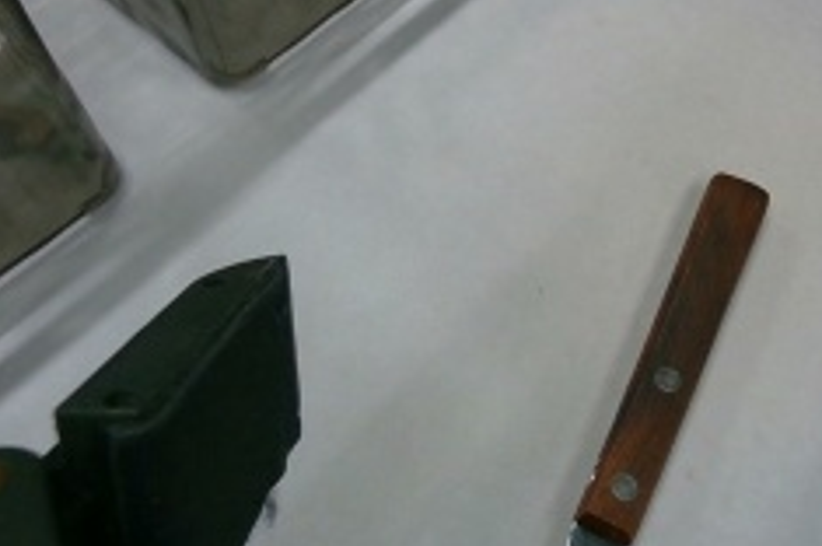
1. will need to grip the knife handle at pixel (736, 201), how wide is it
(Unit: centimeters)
1.4 cm
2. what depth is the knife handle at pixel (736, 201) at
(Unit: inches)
7.8 in
